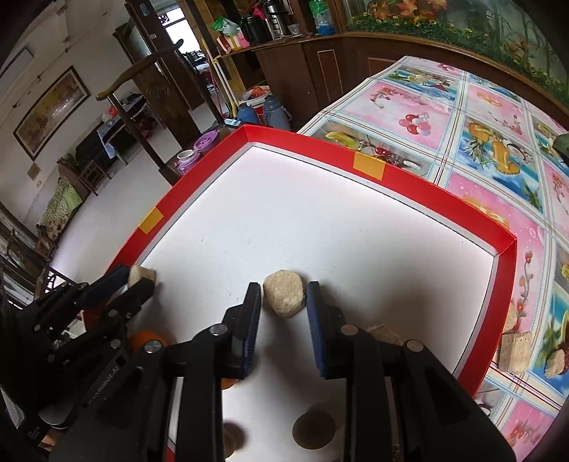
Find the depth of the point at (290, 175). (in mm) 185 mm
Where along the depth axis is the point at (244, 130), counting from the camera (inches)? 8.1 in
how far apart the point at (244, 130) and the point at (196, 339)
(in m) 0.200 m
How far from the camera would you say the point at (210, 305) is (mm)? 141 mm
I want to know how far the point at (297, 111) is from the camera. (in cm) 141.0 cm
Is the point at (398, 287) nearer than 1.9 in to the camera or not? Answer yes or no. no
